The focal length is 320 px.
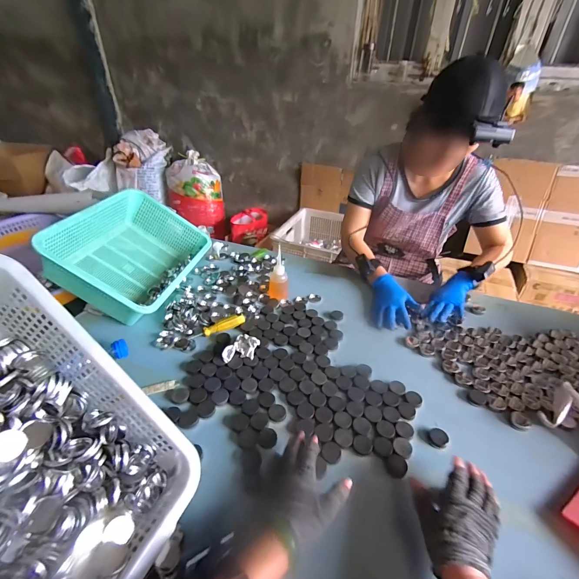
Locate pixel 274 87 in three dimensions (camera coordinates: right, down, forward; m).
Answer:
(-0.088, -1.216, 1.899)

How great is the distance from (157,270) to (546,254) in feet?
6.233

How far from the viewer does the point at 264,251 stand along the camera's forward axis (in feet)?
3.638

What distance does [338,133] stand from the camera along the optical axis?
1928 mm

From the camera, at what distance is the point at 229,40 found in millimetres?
1790

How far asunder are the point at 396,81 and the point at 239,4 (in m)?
0.924

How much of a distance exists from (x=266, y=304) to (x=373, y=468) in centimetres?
47.7

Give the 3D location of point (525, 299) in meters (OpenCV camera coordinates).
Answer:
(1.235, 0.053, 1.647)

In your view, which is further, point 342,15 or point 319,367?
point 342,15

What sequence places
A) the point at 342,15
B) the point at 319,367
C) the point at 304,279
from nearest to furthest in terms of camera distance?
the point at 319,367 → the point at 304,279 → the point at 342,15

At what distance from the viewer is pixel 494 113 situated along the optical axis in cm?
71.1

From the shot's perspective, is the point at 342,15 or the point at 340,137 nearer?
the point at 342,15

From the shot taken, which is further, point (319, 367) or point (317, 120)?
point (317, 120)

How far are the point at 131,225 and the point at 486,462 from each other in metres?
1.061

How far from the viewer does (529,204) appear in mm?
1671

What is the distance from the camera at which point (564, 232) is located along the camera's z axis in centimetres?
162.4

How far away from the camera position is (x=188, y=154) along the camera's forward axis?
218.3cm

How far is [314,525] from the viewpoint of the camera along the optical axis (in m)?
0.417

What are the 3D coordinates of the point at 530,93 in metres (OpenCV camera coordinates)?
(1.072, -0.873, 1.405)

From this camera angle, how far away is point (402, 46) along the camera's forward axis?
1.744 metres

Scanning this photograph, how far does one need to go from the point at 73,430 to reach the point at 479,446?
664 millimetres

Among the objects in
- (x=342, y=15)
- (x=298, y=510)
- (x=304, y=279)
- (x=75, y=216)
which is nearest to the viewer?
(x=298, y=510)

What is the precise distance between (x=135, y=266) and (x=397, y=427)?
0.793 metres
